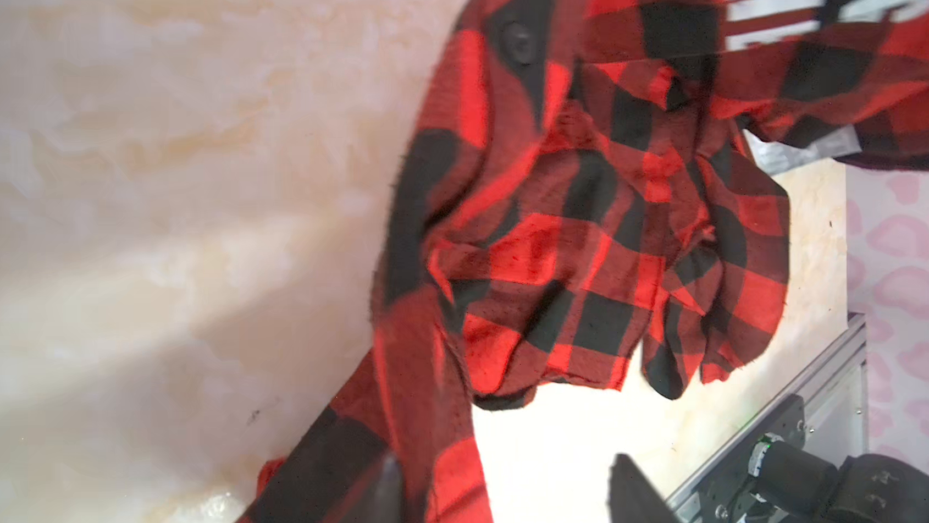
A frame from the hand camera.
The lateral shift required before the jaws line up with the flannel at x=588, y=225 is 2 inches to the right.
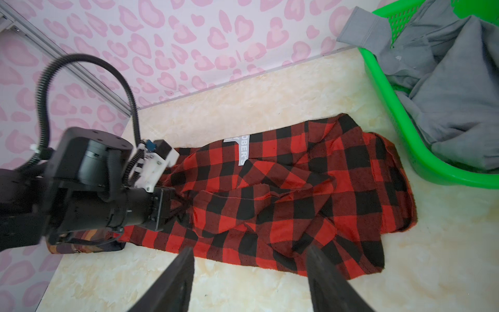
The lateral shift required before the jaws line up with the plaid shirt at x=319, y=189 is 5 inches to the right.
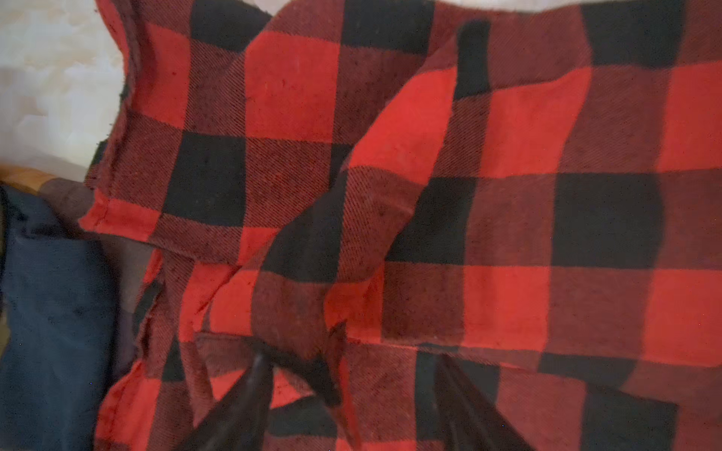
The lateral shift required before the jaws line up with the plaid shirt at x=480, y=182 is 2 inches to the right.
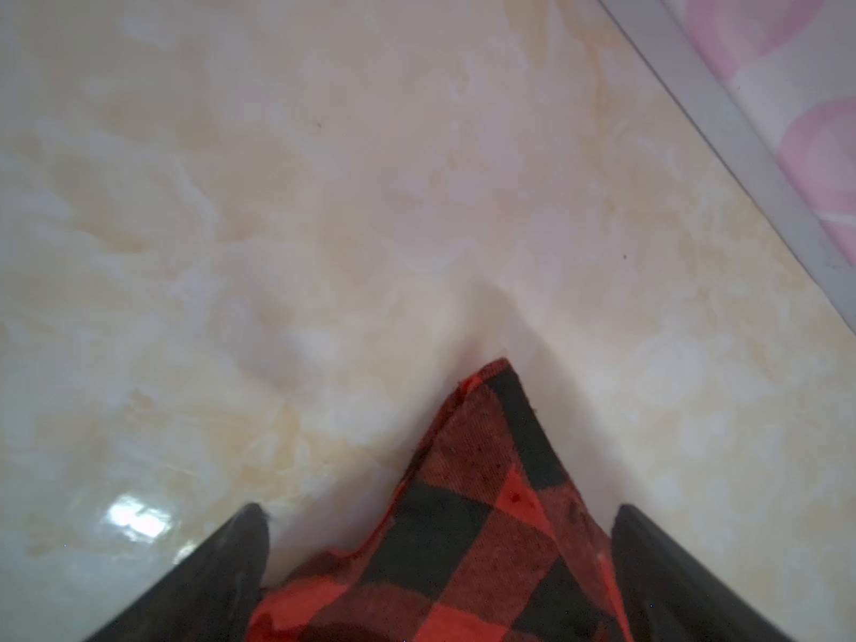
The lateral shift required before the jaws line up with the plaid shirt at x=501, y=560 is 1 inch to the right.
